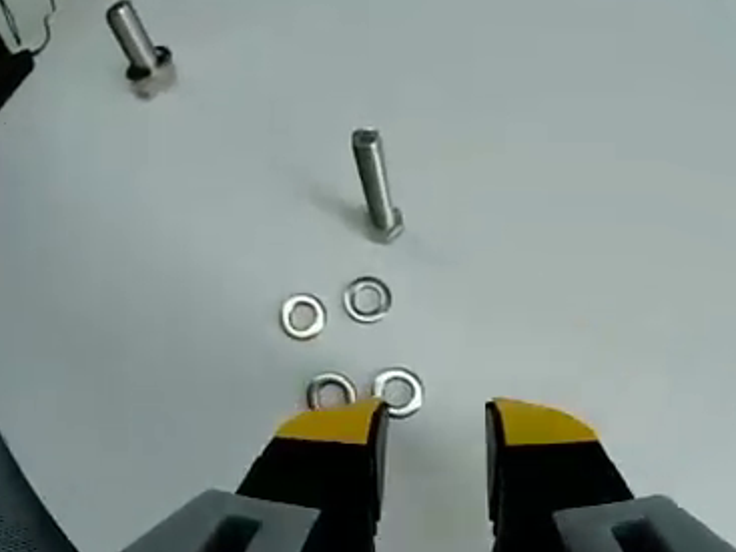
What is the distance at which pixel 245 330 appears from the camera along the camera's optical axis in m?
0.17

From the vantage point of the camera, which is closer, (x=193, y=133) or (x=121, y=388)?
(x=121, y=388)

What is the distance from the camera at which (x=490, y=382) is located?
15.2cm

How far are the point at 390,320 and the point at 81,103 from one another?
0.29 metres

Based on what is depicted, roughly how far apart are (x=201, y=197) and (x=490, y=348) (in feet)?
0.50

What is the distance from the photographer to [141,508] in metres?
0.15

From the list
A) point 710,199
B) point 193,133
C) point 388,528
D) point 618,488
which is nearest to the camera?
point 618,488

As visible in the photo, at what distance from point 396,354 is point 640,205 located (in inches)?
5.19

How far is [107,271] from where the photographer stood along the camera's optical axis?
19.2 centimetres

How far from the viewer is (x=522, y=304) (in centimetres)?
16.1

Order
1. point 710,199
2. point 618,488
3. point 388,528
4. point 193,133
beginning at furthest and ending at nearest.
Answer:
point 193,133, point 710,199, point 388,528, point 618,488

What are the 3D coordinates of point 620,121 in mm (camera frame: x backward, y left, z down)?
(-186, -134, -80)

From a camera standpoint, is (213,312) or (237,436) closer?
(237,436)

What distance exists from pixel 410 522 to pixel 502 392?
0.06m

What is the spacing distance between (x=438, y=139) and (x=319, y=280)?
88mm

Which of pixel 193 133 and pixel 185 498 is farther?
pixel 193 133

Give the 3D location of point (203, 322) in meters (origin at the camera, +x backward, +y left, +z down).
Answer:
(-0.176, 0.072, 0.022)

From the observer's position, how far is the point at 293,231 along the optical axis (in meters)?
0.19

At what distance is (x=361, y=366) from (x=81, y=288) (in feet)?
0.52

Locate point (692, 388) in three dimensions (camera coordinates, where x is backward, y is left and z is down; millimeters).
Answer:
(-135, -132, 53)

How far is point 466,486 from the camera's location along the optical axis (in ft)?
0.46

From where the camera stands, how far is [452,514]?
0.446 ft

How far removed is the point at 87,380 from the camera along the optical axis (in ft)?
0.56
